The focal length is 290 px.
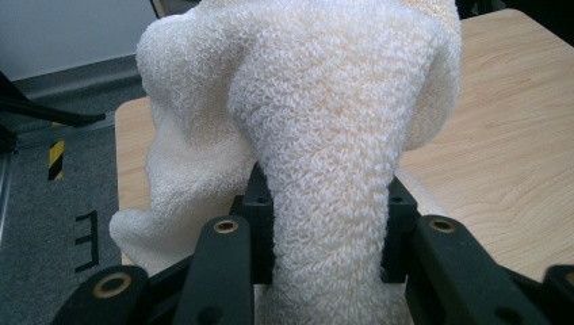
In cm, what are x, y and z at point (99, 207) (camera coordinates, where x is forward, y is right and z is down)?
(102.7, -66.1, 15.9)

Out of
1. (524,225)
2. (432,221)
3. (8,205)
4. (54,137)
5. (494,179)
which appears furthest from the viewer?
(54,137)

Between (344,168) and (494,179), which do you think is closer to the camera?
(344,168)

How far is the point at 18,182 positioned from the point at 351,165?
4.738 ft

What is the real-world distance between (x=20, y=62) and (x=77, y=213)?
29.03 inches

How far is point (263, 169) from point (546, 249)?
41.2 cm

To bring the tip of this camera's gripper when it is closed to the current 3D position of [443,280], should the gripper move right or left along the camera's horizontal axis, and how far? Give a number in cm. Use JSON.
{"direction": "right", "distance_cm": 2.1}

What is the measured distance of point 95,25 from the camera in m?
1.214

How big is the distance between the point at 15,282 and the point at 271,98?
1237 mm

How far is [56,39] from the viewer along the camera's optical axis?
120.4 centimetres

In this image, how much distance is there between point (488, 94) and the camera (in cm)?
47.4

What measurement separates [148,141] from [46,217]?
89.2cm

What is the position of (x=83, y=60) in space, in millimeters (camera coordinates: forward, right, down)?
(1303, -912, -459)

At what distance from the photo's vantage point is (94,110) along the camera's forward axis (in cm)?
127.4

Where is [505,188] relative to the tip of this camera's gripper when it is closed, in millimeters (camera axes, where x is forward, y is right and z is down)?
(269, 277, 27)

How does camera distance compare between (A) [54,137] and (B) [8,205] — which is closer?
(B) [8,205]

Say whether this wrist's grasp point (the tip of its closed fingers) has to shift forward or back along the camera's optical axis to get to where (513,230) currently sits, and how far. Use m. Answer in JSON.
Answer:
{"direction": "forward", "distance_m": 0.239}

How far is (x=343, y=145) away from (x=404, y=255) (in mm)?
33

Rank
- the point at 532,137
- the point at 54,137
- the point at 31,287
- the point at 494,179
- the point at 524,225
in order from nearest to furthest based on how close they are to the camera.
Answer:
the point at 524,225, the point at 494,179, the point at 532,137, the point at 31,287, the point at 54,137

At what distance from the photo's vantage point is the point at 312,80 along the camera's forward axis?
0.259ft

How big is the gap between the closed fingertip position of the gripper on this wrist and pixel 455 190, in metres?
0.343

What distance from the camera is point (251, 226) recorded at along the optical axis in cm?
7.7

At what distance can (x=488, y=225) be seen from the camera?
0.356 m

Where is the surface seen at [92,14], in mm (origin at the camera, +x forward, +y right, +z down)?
(1179, -787, -602)

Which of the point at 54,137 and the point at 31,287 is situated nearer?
the point at 31,287

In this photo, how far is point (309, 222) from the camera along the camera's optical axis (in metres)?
0.074

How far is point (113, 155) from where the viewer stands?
1.146 m
